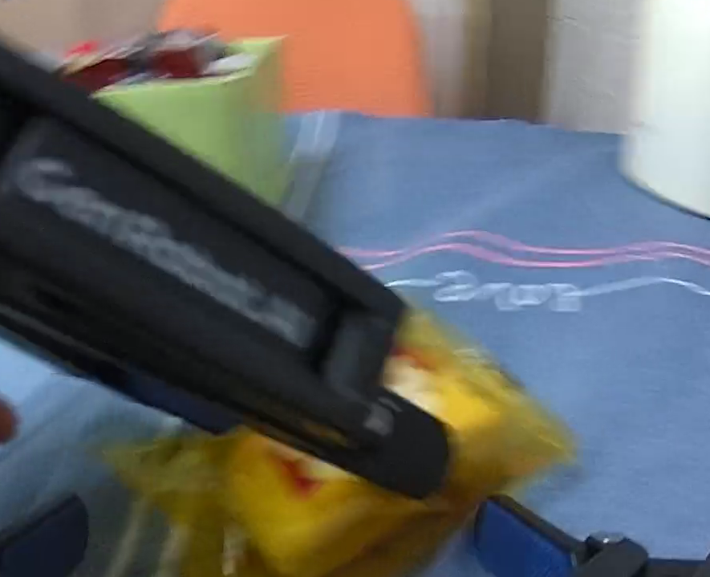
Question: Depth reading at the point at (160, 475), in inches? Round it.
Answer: 6

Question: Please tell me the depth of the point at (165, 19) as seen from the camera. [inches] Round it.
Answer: 28

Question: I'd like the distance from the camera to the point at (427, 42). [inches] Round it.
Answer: 43

